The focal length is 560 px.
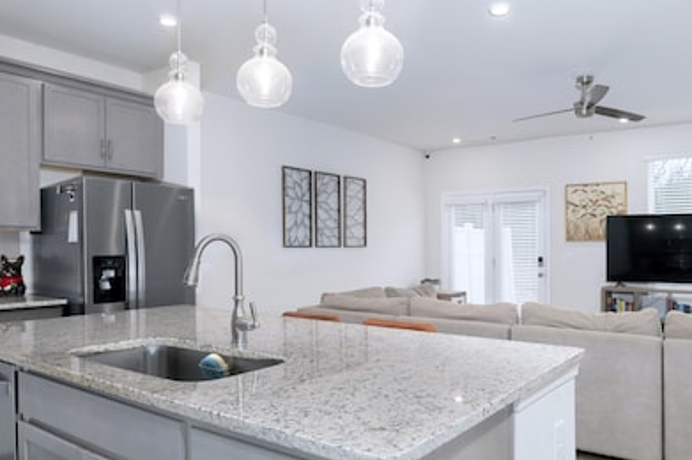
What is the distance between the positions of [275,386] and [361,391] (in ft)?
0.71

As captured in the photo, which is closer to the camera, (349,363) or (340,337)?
(349,363)

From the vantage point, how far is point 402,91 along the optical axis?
5.19 meters

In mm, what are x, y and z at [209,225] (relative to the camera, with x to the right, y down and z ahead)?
(-1214, -27, 5055)

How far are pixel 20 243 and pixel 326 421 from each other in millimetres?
3881

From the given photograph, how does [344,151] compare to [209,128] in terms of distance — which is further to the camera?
[344,151]

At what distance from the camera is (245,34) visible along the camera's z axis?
3.89 meters

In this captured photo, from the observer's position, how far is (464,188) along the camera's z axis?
7.93 metres

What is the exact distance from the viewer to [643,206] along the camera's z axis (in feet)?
21.5

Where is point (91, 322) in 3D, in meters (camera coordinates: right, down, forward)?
(-1.13, 0.42, 2.51)

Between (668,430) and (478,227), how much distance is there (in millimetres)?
5079

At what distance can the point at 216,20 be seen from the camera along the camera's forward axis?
3.65 metres

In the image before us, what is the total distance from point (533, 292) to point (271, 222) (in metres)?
3.73

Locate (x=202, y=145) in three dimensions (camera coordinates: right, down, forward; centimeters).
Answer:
(-126, -73, 505)

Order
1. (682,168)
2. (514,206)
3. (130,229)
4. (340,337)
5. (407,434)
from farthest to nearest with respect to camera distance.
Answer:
1. (514,206)
2. (682,168)
3. (130,229)
4. (340,337)
5. (407,434)

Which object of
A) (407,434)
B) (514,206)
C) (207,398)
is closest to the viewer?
(407,434)

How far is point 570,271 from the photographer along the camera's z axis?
695cm

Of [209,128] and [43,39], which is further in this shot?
[209,128]

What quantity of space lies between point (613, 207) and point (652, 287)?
41.8 inches

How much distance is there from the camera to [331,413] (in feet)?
3.66

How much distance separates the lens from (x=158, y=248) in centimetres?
409

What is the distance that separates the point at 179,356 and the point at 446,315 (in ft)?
6.53

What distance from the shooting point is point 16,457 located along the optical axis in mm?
1824
